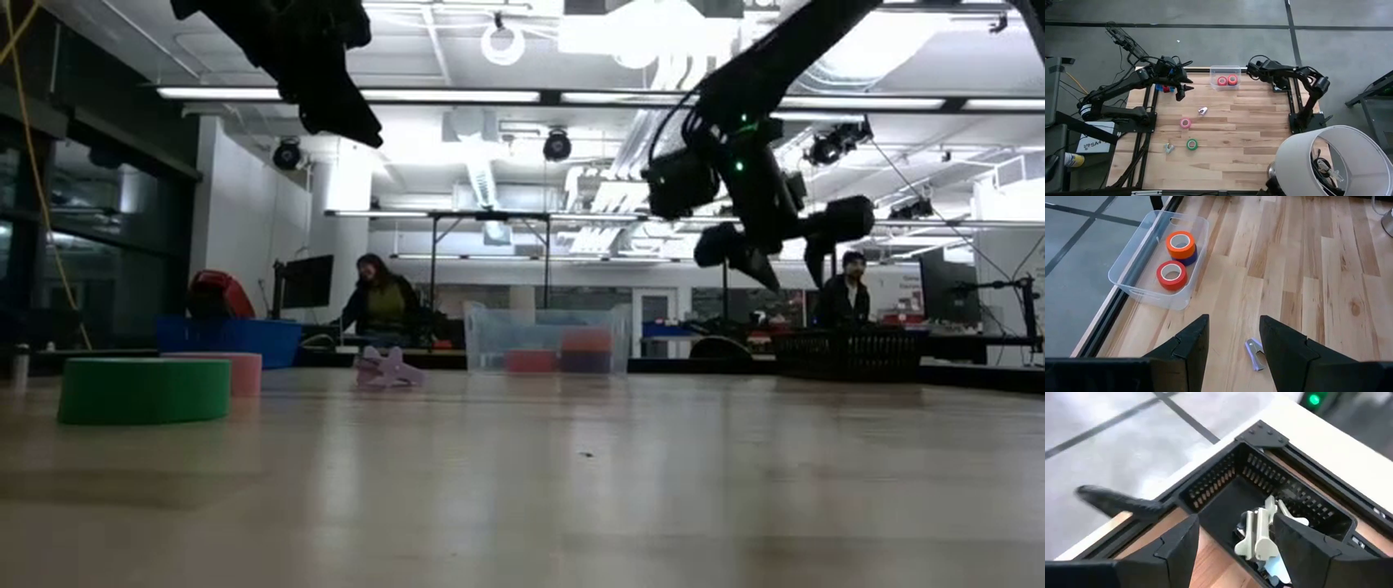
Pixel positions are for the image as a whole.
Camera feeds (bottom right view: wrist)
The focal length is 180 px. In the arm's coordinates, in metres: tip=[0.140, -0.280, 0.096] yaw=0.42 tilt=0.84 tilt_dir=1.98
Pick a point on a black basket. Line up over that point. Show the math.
Black basket: at (1224, 485)
Where the gripper would land: (1229, 549)
Error right in the image: about -0.006 m
Error up in the image: about 0.085 m
Image right, in the arm's axes = (cos(yaw), sin(yaw)) = (cos(0.42), sin(0.42)) = (0.913, 0.408)
Image up, in the arm's axes = (-sin(yaw), cos(yaw)) = (-0.408, 0.913)
Move = error right * image right + error up * image up = -0.006 * (0.913, 0.408) + 0.085 * (-0.408, 0.913) = (-0.040, 0.075) m
Target = tip + move = (0.140, -0.280) + (-0.040, 0.075) = (0.100, -0.205) m
Distance to move = sqrt((-0.040)^2 + 0.075^2) = 0.085 m
Lined up before moving (within 0.02 m)? 0.085 >= 0.02, so no
